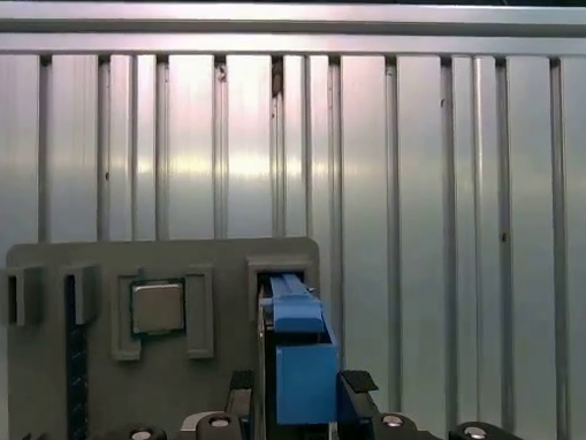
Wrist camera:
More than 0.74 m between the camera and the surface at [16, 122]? No
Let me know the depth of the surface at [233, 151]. Approximately 31.3 cm
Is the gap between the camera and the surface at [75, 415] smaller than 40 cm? Yes
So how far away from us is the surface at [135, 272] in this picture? Approximately 28.8 cm
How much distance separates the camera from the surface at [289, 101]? Approximately 31.7 cm
